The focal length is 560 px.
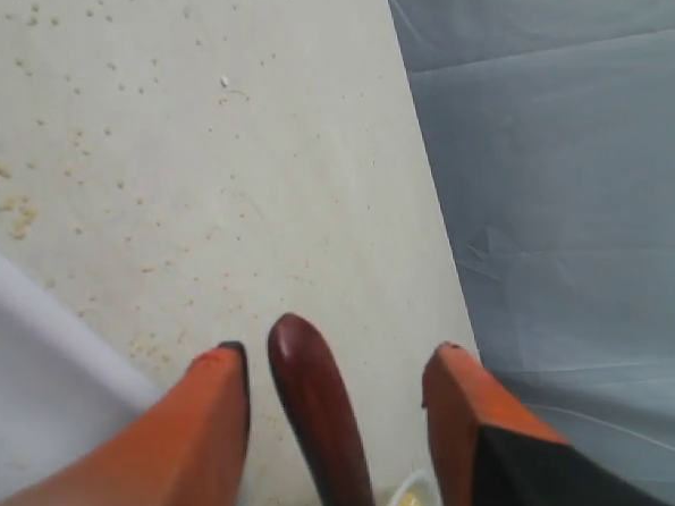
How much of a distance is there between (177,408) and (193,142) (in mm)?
100

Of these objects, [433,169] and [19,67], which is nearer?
[19,67]

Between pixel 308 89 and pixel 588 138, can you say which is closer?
pixel 308 89

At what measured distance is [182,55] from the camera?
16.3 centimetres

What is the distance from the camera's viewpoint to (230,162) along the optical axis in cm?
18.6

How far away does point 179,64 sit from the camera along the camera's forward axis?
0.532ft

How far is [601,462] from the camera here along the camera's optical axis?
87.2cm

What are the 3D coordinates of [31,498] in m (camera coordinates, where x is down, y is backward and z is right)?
(0.027, -0.064, -0.034)

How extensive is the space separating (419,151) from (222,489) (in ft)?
1.123

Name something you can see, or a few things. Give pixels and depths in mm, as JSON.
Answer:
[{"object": "table", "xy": [204, 157], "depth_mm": 173}, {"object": "handle", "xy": [318, 407], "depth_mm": 103}]

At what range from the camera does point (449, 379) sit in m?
0.108

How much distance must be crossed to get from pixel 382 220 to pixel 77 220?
222 millimetres

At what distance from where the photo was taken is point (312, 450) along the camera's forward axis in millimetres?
106

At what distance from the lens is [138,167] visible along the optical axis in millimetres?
147

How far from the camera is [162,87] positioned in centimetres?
15.5

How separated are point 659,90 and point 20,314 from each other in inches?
20.20

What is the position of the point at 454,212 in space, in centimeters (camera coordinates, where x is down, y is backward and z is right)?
(-4.5, -62.5, 13.1)

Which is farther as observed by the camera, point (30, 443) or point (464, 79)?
point (464, 79)
